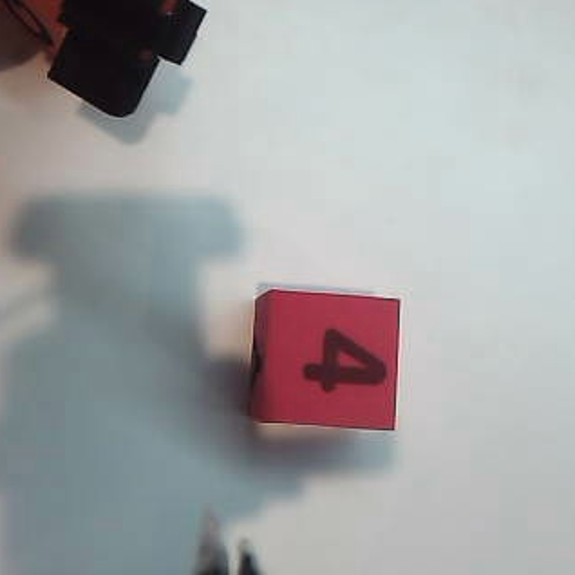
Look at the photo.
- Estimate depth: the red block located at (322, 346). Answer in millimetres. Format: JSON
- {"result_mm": 307}
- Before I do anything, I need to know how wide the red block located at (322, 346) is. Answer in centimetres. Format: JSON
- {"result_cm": 5.4}
